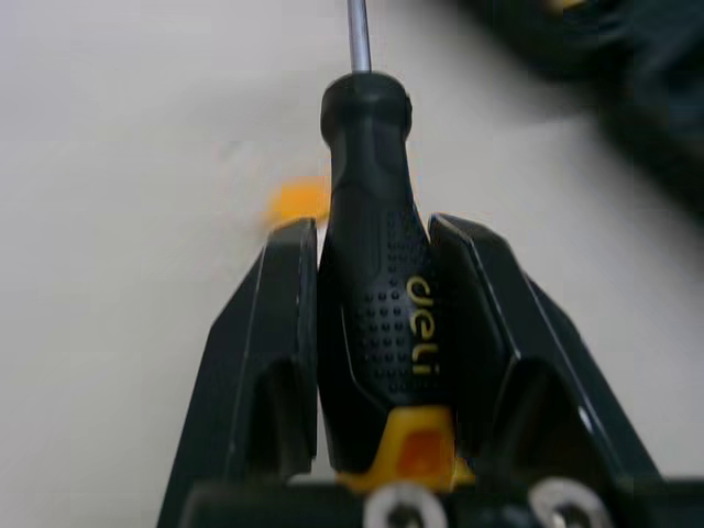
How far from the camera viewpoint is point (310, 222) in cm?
8.1

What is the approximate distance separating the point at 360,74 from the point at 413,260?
0.046m

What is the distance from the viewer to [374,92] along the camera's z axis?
0.302 feet

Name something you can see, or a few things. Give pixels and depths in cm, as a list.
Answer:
- screwdriver [369, 314]: 7.1 cm

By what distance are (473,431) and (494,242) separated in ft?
0.096

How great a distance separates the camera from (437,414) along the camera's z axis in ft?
0.219

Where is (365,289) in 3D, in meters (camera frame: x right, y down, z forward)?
(0.002, 0.005, 0.073)

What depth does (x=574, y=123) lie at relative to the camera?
0.166m

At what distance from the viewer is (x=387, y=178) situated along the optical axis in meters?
0.085

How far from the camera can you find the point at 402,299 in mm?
71

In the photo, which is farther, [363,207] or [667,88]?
[667,88]

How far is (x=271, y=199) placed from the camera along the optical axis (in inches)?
6.25

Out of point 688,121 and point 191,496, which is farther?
point 688,121

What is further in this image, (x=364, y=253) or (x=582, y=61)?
(x=582, y=61)

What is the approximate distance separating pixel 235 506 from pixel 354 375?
0.026 m

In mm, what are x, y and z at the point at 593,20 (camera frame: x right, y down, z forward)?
(91, -92, 161)

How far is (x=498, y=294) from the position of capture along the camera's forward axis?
6.1cm

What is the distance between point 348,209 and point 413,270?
0.018m
